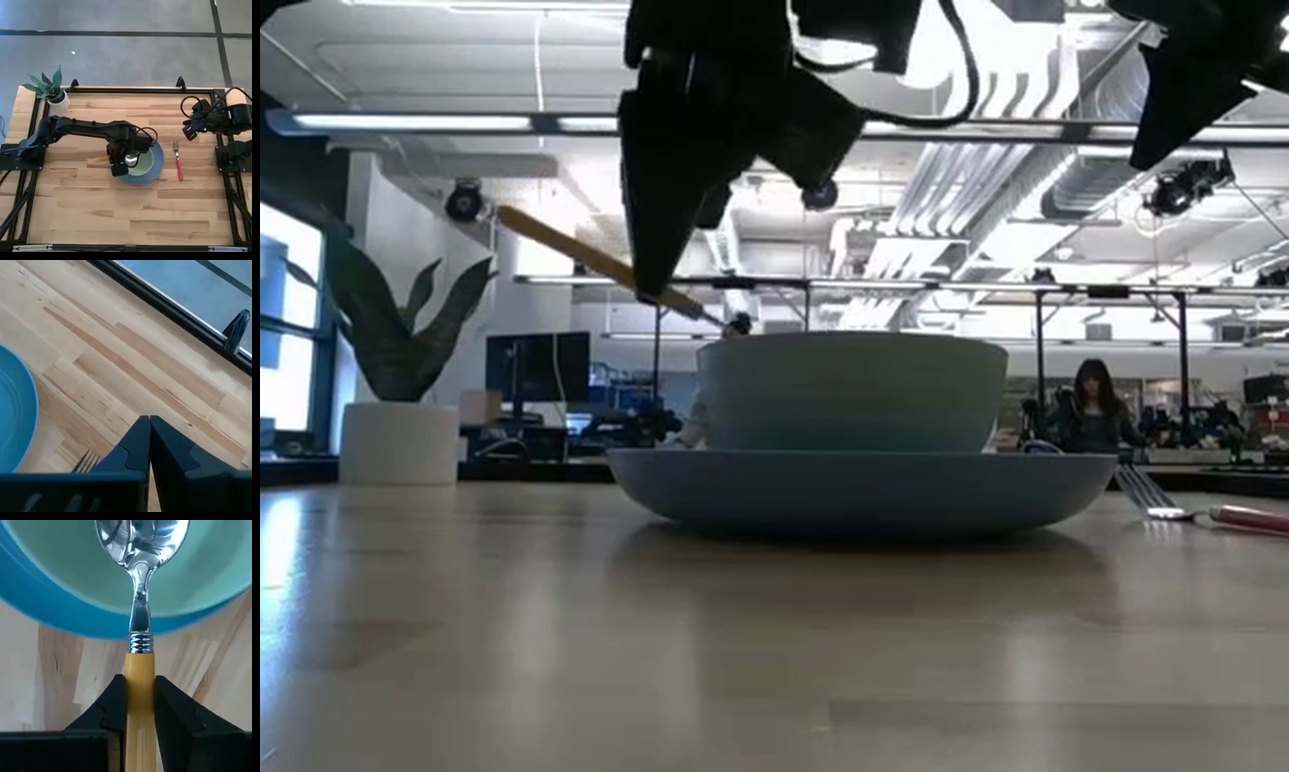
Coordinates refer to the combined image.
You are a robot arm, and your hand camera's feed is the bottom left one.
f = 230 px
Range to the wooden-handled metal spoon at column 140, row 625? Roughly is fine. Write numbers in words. Ten centimetres.
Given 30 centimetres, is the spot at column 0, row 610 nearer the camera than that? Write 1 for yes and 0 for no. 1
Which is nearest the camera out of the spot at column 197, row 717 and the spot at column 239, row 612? The spot at column 197, row 717.
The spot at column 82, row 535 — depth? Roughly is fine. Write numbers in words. Twelve centimetres.
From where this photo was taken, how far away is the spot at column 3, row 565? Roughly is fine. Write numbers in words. Sixteen centimetres.
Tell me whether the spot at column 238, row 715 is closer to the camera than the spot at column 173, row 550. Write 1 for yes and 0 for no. 0
